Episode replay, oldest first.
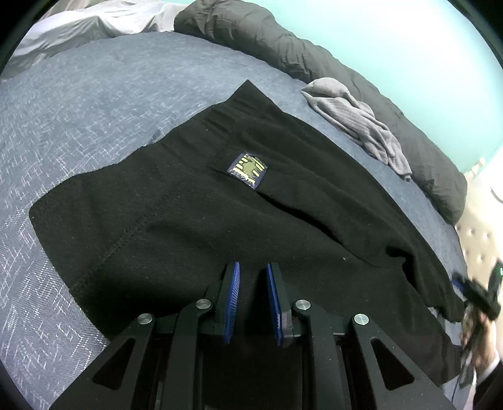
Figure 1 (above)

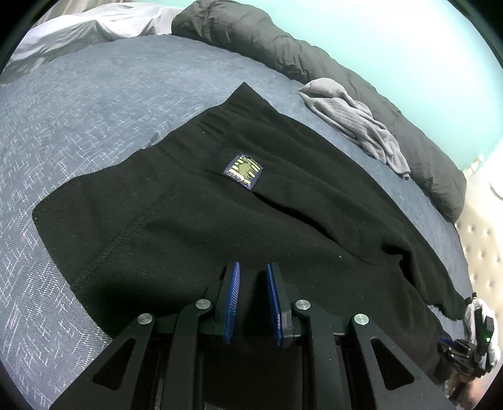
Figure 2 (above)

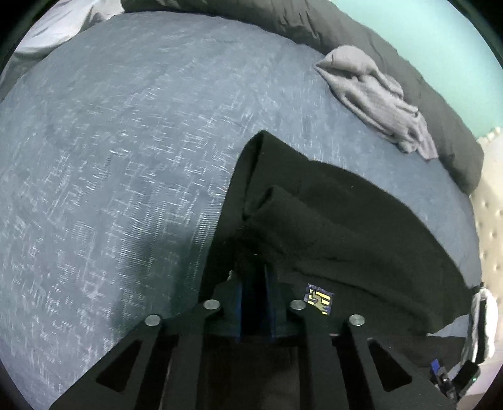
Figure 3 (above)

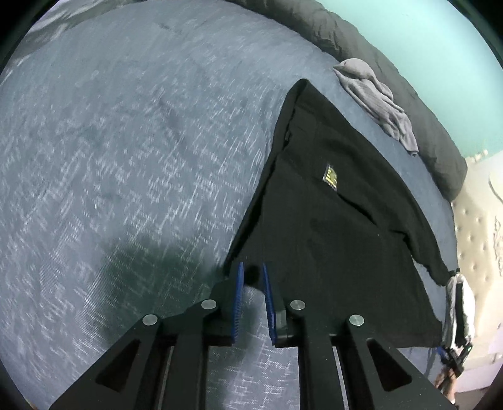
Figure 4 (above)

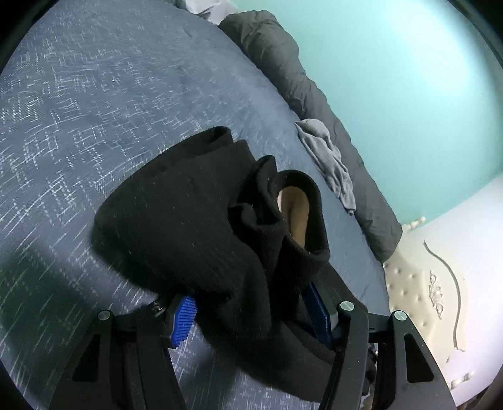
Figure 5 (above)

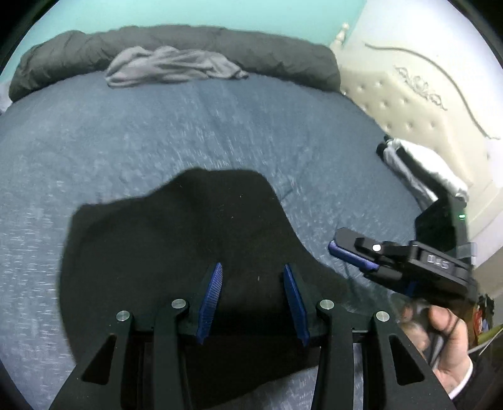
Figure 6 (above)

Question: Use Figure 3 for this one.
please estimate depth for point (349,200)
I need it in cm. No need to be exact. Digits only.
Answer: 18

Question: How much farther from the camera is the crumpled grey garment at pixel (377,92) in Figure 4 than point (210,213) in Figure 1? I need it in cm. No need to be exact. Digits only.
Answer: 30

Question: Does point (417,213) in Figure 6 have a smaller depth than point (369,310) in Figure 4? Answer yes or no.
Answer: No

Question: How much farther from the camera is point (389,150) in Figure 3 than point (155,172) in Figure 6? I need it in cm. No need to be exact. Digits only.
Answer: 6

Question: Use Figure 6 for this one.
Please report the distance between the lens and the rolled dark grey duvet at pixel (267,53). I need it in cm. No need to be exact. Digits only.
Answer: 70

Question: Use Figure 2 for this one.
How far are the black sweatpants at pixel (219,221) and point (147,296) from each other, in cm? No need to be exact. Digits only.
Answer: 7

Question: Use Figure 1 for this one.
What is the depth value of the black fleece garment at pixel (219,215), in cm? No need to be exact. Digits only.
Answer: 13

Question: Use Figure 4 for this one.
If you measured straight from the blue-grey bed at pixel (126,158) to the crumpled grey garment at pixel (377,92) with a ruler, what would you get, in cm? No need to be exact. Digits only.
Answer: 68

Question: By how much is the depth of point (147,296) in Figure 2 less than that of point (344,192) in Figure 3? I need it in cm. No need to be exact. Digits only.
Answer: 9

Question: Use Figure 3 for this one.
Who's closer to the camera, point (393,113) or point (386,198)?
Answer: point (386,198)

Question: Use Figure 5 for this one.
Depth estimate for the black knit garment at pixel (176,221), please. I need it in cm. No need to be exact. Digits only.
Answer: 8

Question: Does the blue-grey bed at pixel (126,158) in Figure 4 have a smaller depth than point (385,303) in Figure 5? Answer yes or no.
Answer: Yes

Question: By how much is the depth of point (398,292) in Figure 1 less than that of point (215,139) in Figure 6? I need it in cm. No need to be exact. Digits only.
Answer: 17

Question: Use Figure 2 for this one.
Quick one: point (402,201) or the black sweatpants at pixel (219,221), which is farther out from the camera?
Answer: point (402,201)

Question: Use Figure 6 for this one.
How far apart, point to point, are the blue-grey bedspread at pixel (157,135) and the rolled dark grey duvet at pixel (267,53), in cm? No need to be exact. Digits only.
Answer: 79

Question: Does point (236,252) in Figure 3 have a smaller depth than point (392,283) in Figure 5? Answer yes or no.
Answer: Yes

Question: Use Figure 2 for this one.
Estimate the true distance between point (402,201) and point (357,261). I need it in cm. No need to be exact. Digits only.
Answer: 44

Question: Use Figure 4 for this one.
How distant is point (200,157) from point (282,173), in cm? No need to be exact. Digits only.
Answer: 9

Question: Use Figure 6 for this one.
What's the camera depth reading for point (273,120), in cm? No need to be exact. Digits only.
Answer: 48

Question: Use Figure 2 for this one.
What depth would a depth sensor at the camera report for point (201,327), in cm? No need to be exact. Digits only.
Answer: 6

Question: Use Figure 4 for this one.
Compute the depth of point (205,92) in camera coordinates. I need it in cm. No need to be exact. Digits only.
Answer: 20

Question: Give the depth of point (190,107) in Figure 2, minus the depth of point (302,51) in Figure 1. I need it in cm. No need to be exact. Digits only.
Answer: -30

